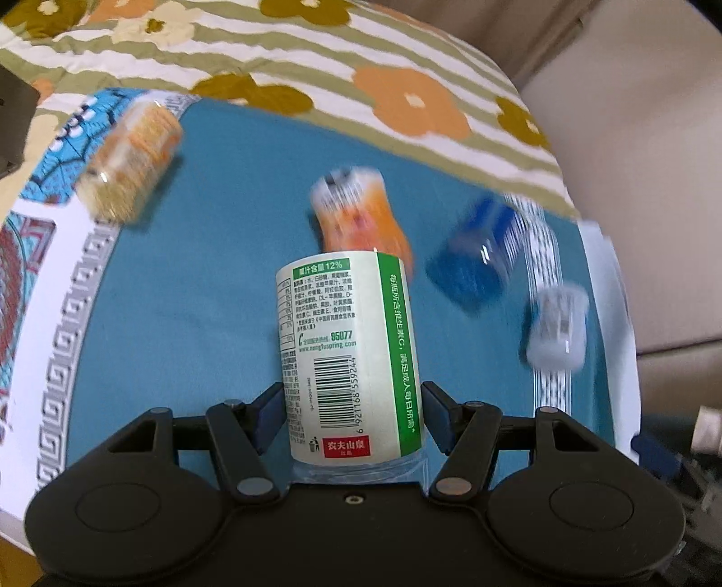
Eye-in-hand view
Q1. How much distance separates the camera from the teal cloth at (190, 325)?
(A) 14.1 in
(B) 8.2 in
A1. B

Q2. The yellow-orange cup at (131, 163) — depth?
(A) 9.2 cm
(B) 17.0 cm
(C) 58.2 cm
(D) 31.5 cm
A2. B

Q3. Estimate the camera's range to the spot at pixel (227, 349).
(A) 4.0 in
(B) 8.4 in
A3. B

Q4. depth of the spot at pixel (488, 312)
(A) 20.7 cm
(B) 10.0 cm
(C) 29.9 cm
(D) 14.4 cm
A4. C

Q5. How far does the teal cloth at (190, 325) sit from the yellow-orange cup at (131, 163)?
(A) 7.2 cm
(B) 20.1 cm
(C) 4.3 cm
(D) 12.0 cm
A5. D

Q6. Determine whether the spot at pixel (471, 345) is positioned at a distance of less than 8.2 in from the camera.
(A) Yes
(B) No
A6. B

